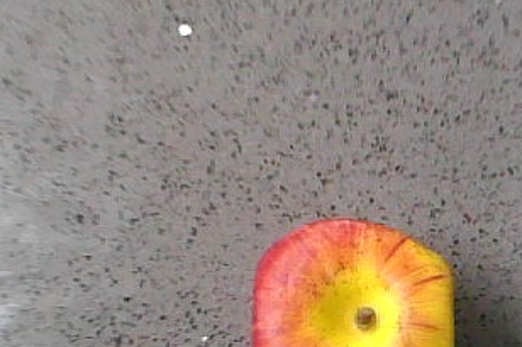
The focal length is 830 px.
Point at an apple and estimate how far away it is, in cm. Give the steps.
Location: (355, 298)
Opposite edges: (253, 330), (453, 330)
Apparent size = 453 − 253 = 200 px
True size ≈ 6.0 cm
Distance = focal length × true size ÷ apparent size = 830 × 6.0 ÷ 200 = 24.9 cm
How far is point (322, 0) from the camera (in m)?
0.371
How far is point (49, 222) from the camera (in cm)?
33.3
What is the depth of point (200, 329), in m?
0.314
